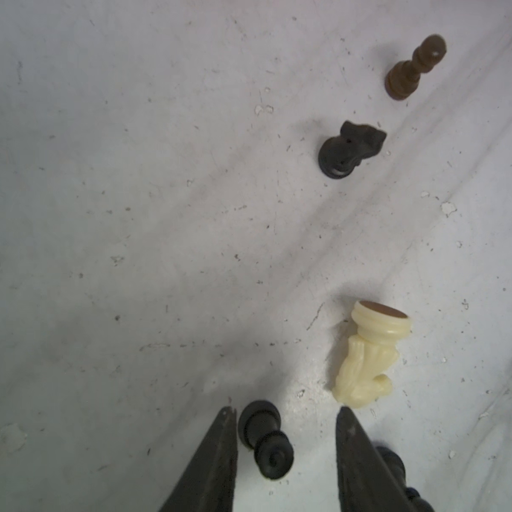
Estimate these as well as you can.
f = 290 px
Prompt: how much to move the arm left or right and up or down so it lines up with the fallen black pawn at (263, 438)
Response: 0.5 cm left, 0.8 cm down

Prompt: how much to move the arm left or right and up or down so it lines up with the cream knight at (370, 354)
Response: 3.6 cm right, 0.3 cm up

Prompt: how much to move the arm left or right and up or down so it lines up with the black knight at (350, 150)
Response: 2.8 cm right, 7.1 cm up

Prompt: Tool tip moves 15 cm along its heading. Still short of the black knight at (350, 150) afterwards? Reply YES or NO.
Response: NO

Prompt: how far ahead along the gripper direction is the cream knight at (370, 354)
Response: 2.4 cm

